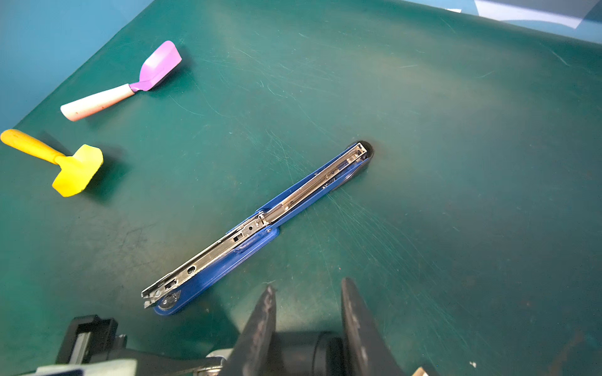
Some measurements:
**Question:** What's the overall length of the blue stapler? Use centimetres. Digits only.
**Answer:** 27.5

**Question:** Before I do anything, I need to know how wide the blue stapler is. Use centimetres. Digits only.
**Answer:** 3.6

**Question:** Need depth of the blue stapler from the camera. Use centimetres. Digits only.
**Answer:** 22.4

